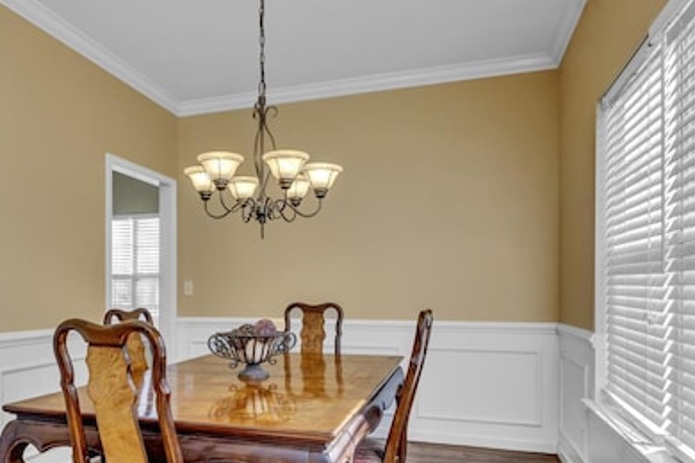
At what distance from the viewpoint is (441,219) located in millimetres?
4217

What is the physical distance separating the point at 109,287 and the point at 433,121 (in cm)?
264

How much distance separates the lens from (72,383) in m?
1.44

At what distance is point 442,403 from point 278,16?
284cm

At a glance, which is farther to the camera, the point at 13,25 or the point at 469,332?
the point at 469,332

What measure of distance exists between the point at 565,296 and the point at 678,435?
73.9 inches

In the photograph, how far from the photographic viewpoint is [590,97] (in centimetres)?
319

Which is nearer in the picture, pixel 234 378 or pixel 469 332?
pixel 234 378

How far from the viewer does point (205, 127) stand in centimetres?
469

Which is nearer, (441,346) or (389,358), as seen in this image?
(389,358)

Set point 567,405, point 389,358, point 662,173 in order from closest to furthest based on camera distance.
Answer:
1. point 662,173
2. point 389,358
3. point 567,405

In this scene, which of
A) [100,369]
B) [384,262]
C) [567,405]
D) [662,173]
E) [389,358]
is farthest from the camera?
[384,262]

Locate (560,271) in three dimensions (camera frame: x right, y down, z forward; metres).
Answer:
(1.42, 0.29, 3.95)

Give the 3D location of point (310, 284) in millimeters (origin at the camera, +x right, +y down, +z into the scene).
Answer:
(-299, 424, 4366)

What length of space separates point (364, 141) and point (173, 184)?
1636mm

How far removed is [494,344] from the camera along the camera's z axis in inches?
159

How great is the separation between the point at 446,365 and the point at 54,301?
273 cm

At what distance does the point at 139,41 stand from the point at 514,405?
11.6 feet

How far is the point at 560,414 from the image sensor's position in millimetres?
3788

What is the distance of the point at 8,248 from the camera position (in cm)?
284

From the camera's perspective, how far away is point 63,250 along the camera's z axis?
10.8 ft

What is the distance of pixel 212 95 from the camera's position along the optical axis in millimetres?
4549

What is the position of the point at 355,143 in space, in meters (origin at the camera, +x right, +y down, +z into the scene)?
(0.04, -0.66, 4.40)
